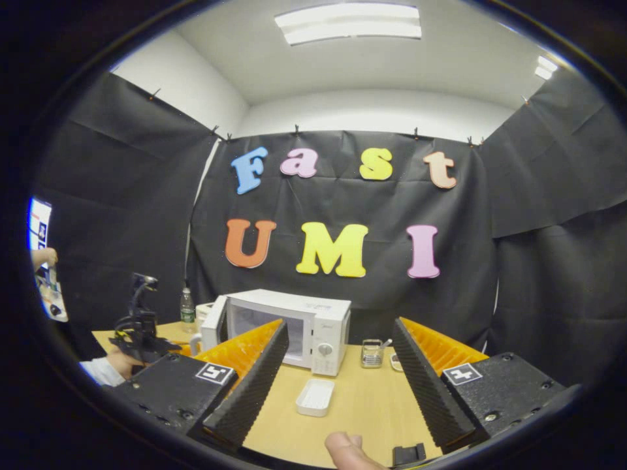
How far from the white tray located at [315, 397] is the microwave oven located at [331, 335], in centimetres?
21.4 cm

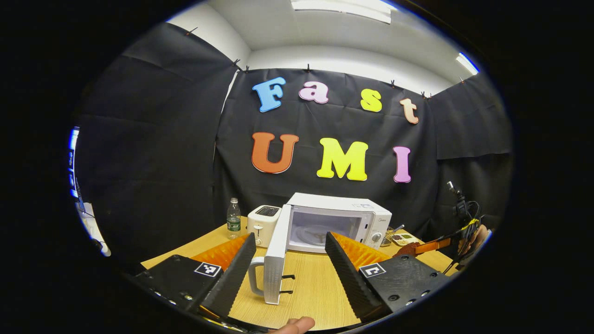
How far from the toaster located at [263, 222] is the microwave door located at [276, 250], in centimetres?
32.6 cm

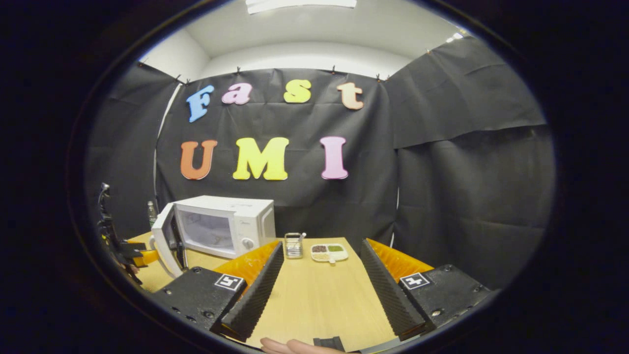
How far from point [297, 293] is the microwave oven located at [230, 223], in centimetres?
35.3 cm

